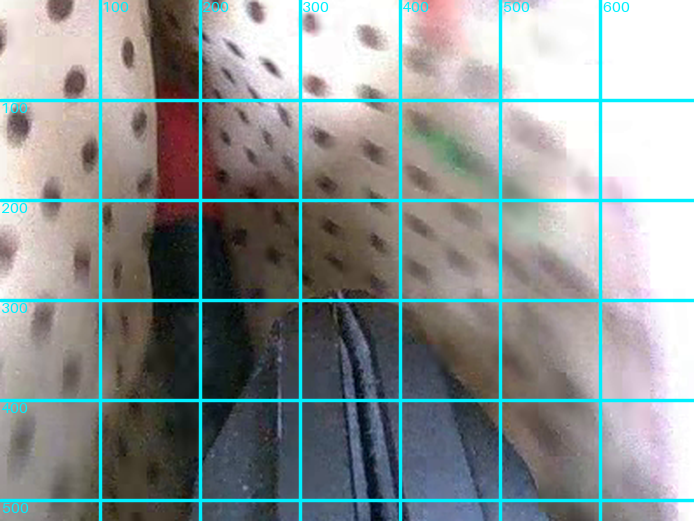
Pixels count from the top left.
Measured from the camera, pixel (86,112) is 80 mm away.
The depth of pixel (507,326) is 83 mm.
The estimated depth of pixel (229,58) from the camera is 104 mm.
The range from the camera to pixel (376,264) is 98 mm.
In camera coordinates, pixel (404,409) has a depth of 69 mm.
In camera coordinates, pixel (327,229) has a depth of 103 mm.
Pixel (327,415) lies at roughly 68 mm from the camera.
